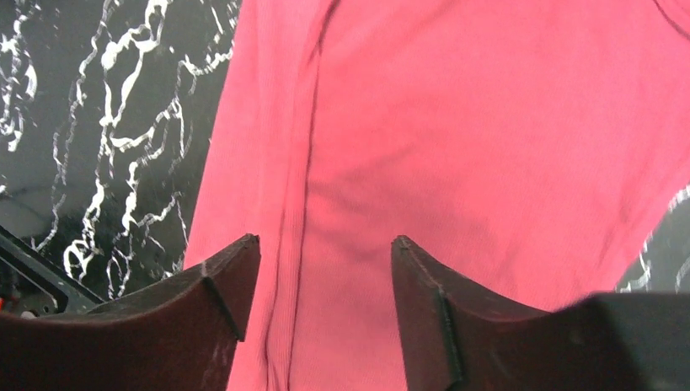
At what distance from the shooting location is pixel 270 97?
21.8 cm

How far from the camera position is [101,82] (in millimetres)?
276

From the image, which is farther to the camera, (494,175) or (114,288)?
(114,288)

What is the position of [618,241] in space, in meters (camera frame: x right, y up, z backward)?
(0.135, -0.023, -0.179)

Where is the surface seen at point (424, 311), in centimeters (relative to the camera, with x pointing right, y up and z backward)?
(2.0, -2.9, -9.2)

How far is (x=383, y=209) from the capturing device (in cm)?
21.4

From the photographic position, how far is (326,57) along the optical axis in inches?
8.29

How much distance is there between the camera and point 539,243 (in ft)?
0.624

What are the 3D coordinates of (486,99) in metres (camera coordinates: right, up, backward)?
(0.074, 0.050, -0.192)

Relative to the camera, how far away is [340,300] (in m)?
0.228

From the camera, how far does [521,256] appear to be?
0.634 ft

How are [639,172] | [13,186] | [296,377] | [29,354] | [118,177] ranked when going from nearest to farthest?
[29,354]
[639,172]
[296,377]
[118,177]
[13,186]

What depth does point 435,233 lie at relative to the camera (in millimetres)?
206

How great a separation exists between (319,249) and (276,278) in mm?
34

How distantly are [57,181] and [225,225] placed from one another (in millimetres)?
174

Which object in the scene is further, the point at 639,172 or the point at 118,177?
the point at 118,177

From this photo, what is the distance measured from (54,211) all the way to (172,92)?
158 millimetres

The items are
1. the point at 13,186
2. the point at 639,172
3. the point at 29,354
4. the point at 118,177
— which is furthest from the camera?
the point at 13,186

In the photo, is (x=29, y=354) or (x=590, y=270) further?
(x=590, y=270)

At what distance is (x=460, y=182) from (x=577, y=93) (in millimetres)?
70

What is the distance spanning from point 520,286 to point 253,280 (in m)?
0.142

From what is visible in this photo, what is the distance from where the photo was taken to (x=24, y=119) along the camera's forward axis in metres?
0.305

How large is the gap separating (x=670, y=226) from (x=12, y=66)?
47.3 cm
